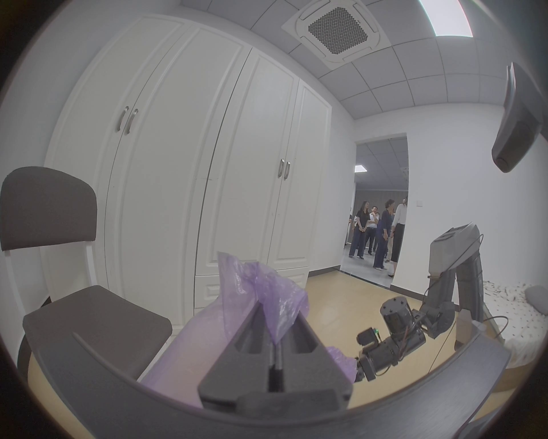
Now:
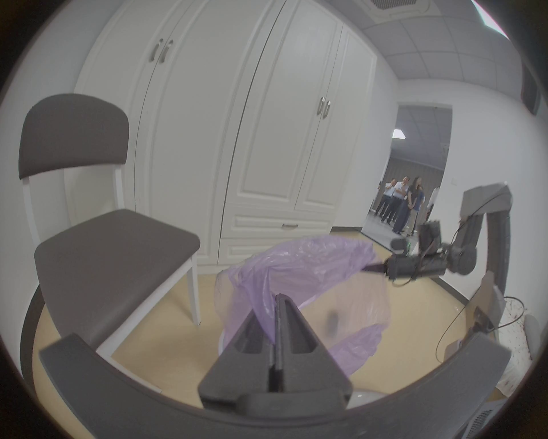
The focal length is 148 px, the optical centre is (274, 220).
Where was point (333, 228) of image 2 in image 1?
[310, 274]
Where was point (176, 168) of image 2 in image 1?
[144, 243]
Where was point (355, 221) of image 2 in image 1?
[331, 262]
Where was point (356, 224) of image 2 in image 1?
[333, 264]
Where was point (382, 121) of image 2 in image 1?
[342, 163]
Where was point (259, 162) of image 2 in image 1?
[226, 231]
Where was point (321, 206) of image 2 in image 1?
[293, 261]
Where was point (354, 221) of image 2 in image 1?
[330, 262]
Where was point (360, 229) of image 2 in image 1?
[338, 267]
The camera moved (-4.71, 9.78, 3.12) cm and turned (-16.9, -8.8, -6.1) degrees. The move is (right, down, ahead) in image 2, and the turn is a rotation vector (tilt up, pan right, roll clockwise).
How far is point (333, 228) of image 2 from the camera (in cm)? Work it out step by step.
Same point in image 1: (310, 274)
Lens distortion: small
Corrected for the turn = (310, 274) rotated by (16.9, 8.8, 6.1) degrees = (328, 234)
Shift in y = 234 - 228 = 6 px, too small to triangulate
Depth by eye ≈ 205.2 cm
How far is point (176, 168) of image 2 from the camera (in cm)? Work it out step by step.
Same point in image 1: (144, 243)
Lens distortion: too large to triangulate
Depth by eye ≈ 50.8 cm
